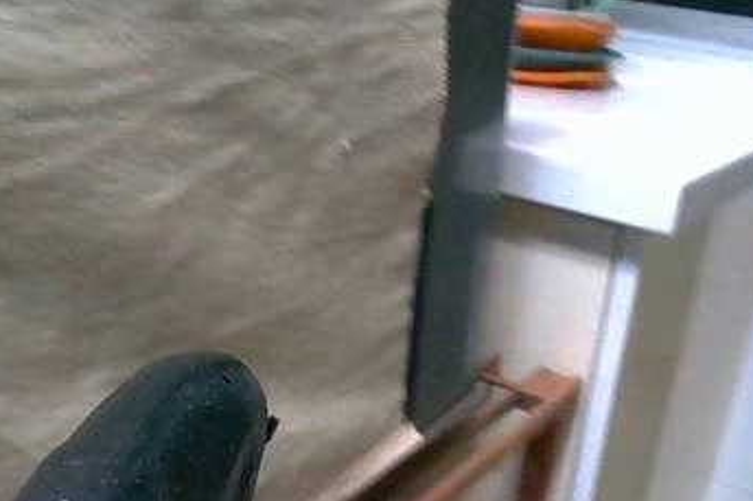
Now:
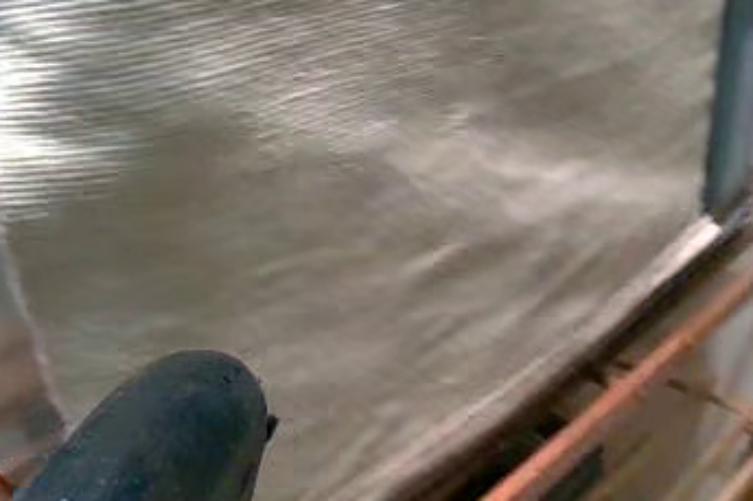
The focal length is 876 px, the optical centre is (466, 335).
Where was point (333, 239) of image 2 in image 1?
out of view
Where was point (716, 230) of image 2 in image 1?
[419, 437]
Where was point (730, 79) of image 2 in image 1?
[430, 303]
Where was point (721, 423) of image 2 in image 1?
out of view
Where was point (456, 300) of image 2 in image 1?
out of view
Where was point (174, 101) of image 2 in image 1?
out of view
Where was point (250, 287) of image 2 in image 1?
out of view
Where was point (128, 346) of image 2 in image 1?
out of view
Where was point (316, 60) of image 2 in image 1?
out of view
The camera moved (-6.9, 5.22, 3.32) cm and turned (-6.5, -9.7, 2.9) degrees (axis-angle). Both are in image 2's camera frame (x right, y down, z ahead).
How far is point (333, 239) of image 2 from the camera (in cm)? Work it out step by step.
In image 1: out of view, so can't triangulate
Depth ≈ 23.1 cm
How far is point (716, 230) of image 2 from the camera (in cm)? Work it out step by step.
In image 1: (419, 437)
Lens distortion: small
With the camera's turn undone = (419, 437) rotated by (6.5, 9.7, -2.9) degrees = (570, 336)
Disparity in x = 570 - 716 = -146 px
Pixels from centre = 570 - 466 = 104 px
Depth = (focal length * move right - pixels from centre * move ahead) / disparity = (876 * (-6.9) - 104 * 3.32) / (-146) = (-6044.4 - 345.28) / (-146) = -6389.68 / (-146) = 43.8 cm
